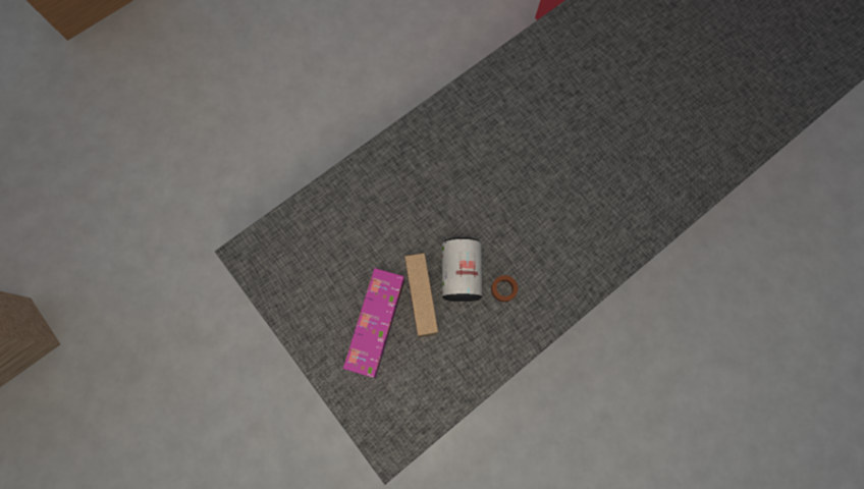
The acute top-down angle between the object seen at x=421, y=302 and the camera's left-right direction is 80 deg.
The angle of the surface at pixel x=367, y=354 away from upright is 90 deg.
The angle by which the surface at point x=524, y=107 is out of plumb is 90 deg.
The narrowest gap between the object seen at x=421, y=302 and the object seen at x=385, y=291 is 0.8 cm.
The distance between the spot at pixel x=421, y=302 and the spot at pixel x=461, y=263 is 10.0 cm.
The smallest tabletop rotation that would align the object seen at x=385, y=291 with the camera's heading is 11 deg.
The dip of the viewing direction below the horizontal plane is 76 deg.
